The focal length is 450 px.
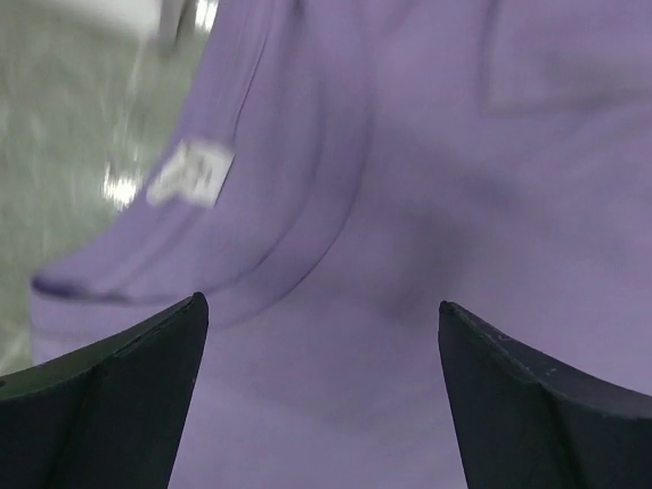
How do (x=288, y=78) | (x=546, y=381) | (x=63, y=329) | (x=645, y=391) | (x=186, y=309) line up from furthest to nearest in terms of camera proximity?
(x=645, y=391), (x=63, y=329), (x=288, y=78), (x=186, y=309), (x=546, y=381)

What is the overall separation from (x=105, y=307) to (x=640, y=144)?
0.896 feet

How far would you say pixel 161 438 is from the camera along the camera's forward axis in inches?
4.43

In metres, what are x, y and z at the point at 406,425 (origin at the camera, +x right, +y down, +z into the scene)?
(0.045, 0.103, 0.248)

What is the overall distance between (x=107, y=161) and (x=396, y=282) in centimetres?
14.6

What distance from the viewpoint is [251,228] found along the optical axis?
0.214m

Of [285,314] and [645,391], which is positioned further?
[645,391]

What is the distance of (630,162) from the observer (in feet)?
0.701

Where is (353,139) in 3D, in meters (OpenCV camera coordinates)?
(0.013, -0.048, 0.205)

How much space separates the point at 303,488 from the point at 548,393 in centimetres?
22.4

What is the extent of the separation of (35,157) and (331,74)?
13.6 centimetres

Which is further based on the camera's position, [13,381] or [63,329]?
[63,329]

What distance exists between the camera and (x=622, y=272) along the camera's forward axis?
0.229 m

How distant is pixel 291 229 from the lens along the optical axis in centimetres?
21.5

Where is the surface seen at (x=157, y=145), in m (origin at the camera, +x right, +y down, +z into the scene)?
(-0.075, -0.044, 0.202)

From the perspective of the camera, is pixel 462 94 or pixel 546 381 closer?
pixel 546 381

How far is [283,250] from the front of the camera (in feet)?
0.712

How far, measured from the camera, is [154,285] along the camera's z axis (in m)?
0.219

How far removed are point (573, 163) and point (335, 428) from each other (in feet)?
0.609

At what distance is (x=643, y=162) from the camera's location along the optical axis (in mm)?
214

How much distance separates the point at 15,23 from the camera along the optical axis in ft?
0.611

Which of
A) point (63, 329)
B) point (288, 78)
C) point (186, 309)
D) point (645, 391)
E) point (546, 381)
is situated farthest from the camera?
point (645, 391)
